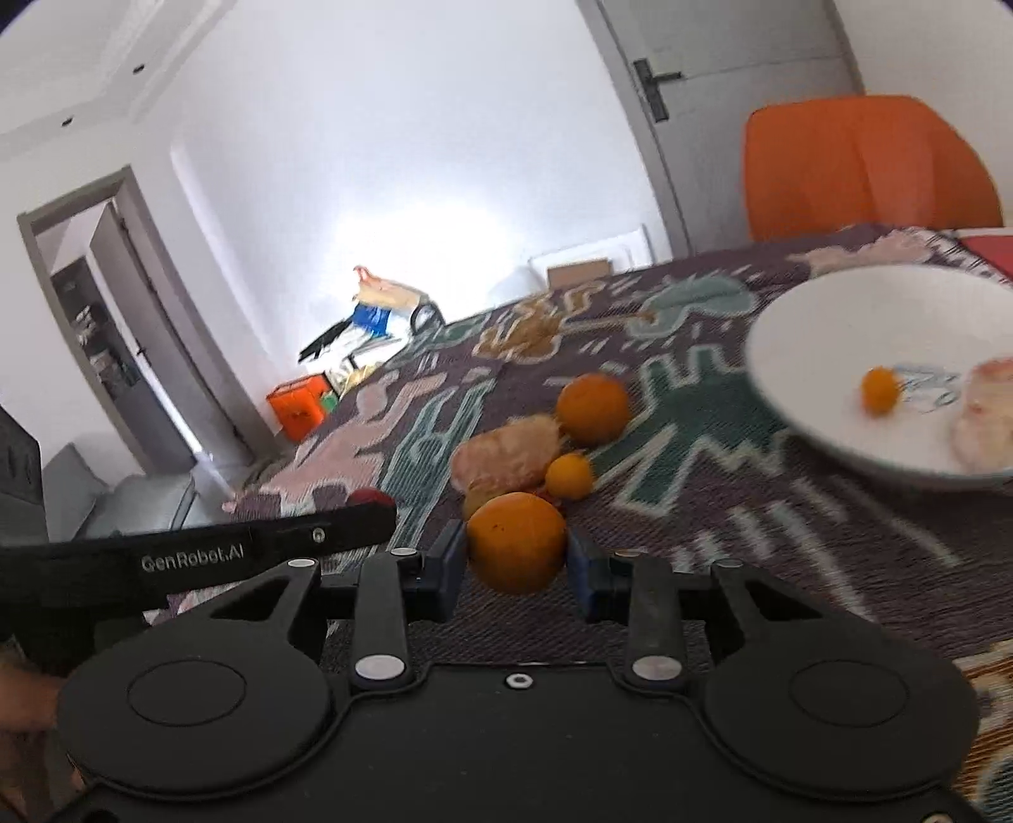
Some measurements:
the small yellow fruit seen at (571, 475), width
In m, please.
My estimate is 0.024 meters.
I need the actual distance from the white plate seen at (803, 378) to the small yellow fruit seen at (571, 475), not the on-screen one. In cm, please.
Just about 13.7 centimeters.
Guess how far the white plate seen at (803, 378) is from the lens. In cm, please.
I'd estimate 22.0 centimeters.
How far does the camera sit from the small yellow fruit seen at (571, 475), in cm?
Maybe 23.7 centimeters.
